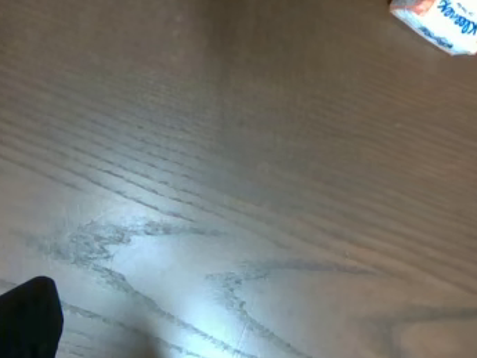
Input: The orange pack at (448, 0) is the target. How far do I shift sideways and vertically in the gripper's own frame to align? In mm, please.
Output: Right: 98 mm / up: 35 mm.
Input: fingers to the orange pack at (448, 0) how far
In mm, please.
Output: About 213 mm.
